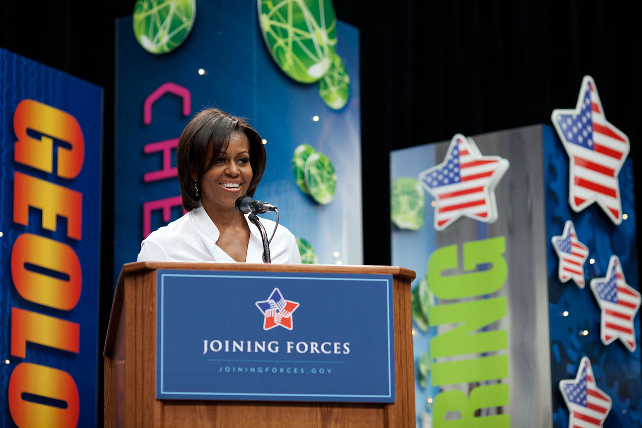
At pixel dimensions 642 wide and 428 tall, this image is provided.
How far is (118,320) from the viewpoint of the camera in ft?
13.6

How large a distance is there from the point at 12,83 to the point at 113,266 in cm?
178

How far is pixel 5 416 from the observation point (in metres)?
7.77

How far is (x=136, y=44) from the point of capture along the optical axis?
9.84 m

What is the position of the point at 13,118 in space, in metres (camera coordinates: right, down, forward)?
(-1.32, -0.41, 8.20)

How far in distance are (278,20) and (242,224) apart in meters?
4.60

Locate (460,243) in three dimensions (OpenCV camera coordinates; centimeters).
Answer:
(79, 16, 1083)

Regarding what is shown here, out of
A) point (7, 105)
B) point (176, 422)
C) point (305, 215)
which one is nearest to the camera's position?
point (176, 422)

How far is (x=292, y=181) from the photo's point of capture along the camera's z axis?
375 inches

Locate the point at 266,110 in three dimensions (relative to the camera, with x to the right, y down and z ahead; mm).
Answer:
(-267, -500, 9312)

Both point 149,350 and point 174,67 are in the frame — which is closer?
point 149,350

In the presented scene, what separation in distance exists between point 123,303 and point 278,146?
17.9 feet

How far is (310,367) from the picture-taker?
372cm

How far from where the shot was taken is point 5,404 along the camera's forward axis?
778 cm

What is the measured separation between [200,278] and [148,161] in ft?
19.3

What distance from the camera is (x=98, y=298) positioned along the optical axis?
340 inches

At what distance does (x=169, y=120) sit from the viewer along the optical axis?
31.2ft

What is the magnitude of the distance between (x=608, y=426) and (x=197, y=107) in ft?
9.33

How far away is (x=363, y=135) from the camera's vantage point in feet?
41.3

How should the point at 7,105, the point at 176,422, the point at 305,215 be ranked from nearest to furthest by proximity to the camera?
the point at 176,422 < the point at 7,105 < the point at 305,215

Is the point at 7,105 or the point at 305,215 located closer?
the point at 7,105

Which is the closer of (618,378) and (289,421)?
(289,421)

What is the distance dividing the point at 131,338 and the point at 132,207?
232 inches
